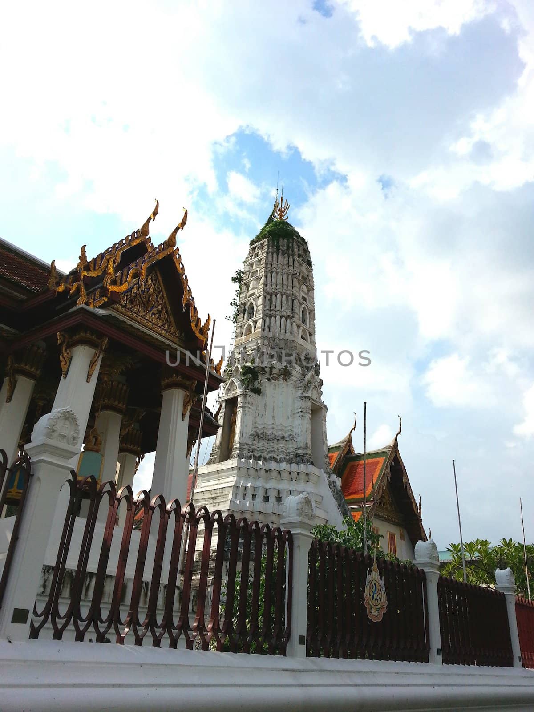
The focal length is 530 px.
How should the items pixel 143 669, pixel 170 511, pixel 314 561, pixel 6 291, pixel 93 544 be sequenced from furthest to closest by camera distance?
1. pixel 6 291
2. pixel 93 544
3. pixel 314 561
4. pixel 170 511
5. pixel 143 669

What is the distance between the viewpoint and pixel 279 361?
25.9m

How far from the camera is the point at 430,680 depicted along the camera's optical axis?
18.4ft

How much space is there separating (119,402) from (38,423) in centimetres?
564

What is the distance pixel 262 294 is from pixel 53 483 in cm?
2491

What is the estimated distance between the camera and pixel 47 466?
3514 millimetres

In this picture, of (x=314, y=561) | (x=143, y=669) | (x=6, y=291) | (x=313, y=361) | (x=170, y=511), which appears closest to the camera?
(x=143, y=669)

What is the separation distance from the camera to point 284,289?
1113 inches

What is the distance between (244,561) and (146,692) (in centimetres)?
138

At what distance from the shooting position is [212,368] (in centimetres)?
881

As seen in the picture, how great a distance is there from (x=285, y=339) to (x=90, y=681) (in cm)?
2371

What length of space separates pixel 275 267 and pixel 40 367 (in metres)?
22.3

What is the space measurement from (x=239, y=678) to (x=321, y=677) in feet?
3.12

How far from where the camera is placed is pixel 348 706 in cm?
445

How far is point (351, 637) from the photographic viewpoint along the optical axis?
5273mm

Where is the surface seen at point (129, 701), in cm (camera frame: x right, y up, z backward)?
(-80, -201, -310)

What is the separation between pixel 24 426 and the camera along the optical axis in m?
9.13

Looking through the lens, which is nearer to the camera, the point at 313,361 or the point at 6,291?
the point at 6,291

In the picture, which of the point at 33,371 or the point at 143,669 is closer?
the point at 143,669

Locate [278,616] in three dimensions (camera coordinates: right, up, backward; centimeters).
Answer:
(10, -226, -463)

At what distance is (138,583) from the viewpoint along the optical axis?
3.87 meters

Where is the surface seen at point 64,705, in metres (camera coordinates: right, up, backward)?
(-1.09, -1.87, -2.87)

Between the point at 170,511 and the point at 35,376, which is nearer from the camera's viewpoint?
the point at 170,511
